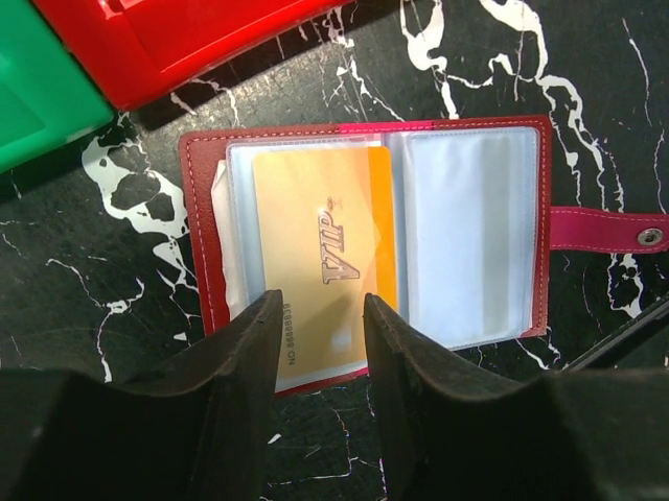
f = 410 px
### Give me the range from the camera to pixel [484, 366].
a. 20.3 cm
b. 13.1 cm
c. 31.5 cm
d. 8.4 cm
a

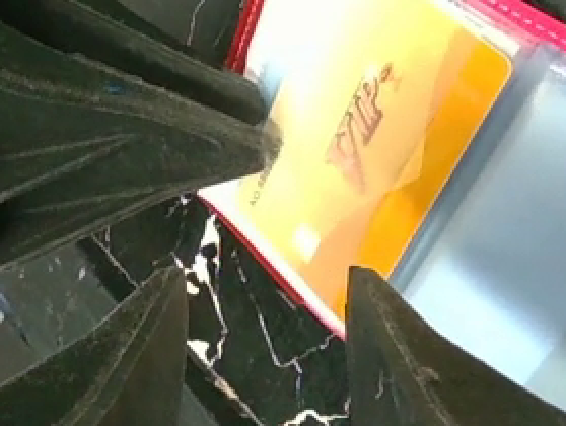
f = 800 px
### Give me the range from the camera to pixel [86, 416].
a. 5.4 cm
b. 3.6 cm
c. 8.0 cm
c

